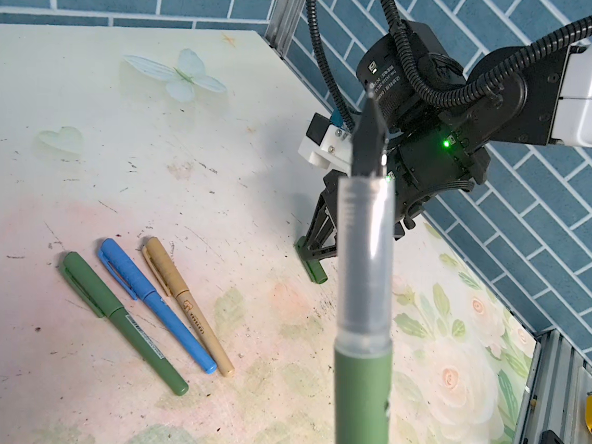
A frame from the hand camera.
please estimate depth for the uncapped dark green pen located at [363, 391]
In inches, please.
2.5 inches
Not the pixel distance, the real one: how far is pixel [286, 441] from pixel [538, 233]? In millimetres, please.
483 millimetres
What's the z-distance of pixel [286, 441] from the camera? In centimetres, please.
28.7 centimetres
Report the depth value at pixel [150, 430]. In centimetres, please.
26.2 centimetres
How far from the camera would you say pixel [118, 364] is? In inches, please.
11.1 inches
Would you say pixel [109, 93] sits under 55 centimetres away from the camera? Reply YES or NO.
YES
